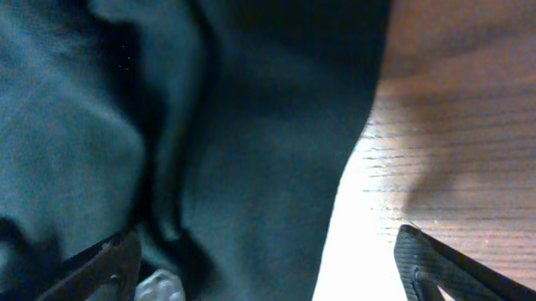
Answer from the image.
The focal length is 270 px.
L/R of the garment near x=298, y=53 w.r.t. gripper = right
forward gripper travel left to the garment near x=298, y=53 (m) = 0.020
